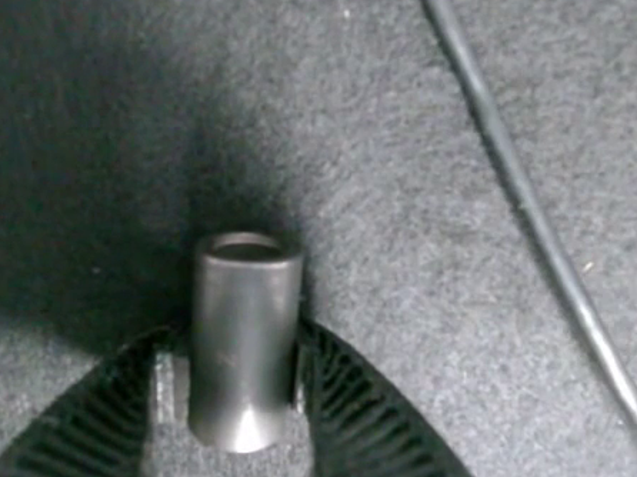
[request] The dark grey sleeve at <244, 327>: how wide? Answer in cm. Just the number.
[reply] 1.8
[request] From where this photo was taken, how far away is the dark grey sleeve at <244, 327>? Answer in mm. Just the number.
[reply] 108
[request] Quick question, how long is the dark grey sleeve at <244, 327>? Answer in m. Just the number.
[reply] 0.038
